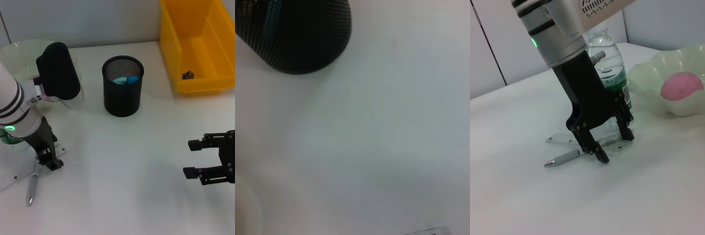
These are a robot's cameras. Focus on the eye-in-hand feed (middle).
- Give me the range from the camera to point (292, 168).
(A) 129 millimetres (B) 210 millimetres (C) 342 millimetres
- B
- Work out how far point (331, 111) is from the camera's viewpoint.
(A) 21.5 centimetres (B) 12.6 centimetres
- A
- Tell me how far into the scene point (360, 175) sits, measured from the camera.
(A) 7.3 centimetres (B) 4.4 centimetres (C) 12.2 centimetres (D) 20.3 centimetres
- D
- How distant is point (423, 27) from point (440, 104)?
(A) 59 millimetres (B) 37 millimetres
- A
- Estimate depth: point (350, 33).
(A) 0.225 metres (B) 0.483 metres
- A
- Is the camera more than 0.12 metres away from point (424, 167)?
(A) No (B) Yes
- B
